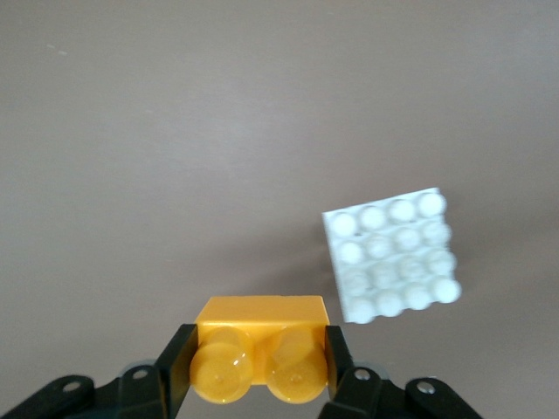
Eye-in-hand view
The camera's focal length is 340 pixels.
Depth estimate for the point at <188, 309>, please.
a. 20.5 cm b. 67.2 cm c. 37.1 cm
c. 37.1 cm
Tell me the distance between the point at <521, 221> and the yellow block at <260, 349>.
a. 37.1 cm b. 72.7 cm
a. 37.1 cm
Give me the depth of the point at <141, 193>.
a. 35.7 cm b. 111.1 cm c. 76.1 cm d. 52.1 cm
a. 35.7 cm
How distant is the point at <282, 114> from the point at <39, 270>?
a. 95.2 cm b. 167.6 cm c. 54.1 cm d. 30.8 cm
d. 30.8 cm
